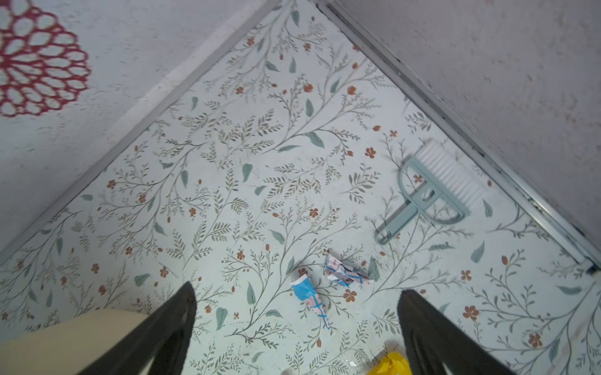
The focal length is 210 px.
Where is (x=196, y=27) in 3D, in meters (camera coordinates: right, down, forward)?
(-0.189, -0.268, 0.387)

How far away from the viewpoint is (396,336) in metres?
0.299

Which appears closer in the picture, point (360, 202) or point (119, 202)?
point (360, 202)

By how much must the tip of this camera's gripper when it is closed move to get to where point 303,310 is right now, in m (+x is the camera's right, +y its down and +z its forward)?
(0.009, 0.133, 0.228)

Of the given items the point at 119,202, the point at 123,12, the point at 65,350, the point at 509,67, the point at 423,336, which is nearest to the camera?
the point at 423,336

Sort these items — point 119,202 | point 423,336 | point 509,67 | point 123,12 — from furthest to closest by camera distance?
point 119,202
point 123,12
point 509,67
point 423,336

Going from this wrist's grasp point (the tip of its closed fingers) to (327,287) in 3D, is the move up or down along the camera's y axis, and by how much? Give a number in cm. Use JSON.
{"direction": "down", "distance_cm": 9.9}

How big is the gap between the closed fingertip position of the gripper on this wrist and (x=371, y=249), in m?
0.254

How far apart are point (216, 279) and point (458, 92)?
0.493 metres

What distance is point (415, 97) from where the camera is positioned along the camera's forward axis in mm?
340

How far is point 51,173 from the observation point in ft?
1.334

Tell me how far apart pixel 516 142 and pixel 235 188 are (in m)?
0.445

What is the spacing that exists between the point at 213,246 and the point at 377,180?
0.950 ft

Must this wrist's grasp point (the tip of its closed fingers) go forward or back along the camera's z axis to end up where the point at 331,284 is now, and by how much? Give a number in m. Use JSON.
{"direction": "forward", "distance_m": 0.227}

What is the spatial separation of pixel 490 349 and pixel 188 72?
0.650 m

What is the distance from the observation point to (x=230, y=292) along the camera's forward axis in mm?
344

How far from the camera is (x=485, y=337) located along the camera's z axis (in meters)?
0.282

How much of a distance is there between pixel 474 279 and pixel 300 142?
0.315 meters

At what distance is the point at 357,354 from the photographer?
0.995ft

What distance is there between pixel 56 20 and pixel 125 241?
320 millimetres

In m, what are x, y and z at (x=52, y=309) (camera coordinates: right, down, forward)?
(-0.459, 0.222, 0.392)

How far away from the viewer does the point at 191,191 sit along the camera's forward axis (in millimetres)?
378

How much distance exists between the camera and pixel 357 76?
357mm

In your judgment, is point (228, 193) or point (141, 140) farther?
point (141, 140)

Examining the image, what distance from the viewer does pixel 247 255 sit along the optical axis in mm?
347

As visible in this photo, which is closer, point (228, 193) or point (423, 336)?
point (423, 336)

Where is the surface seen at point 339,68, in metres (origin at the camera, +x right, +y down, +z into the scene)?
(0.071, -0.186, 0.364)
